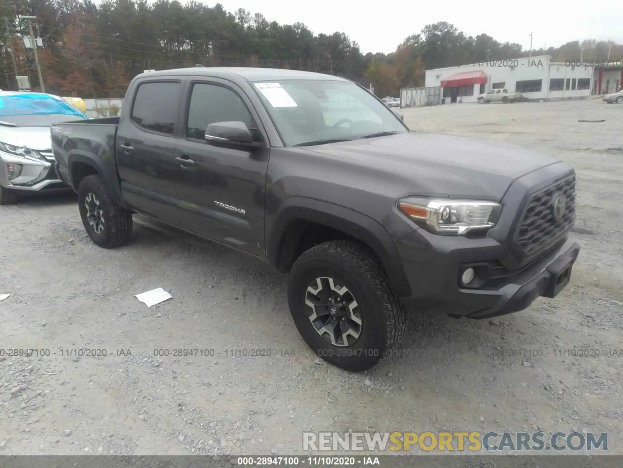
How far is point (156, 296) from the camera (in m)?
3.969
